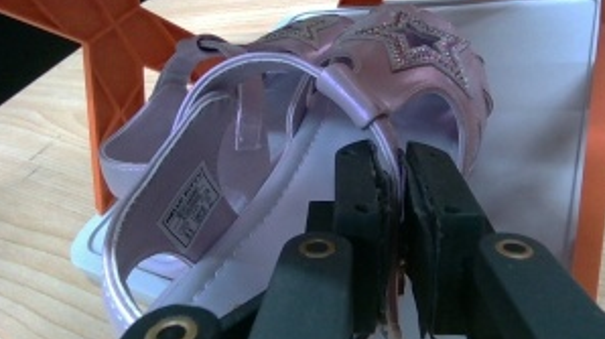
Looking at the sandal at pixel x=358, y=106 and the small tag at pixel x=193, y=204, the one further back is the small tag.
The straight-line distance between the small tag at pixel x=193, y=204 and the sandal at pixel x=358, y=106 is 8.1 centimetres.
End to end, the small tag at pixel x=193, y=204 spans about 2.4 centimetres.
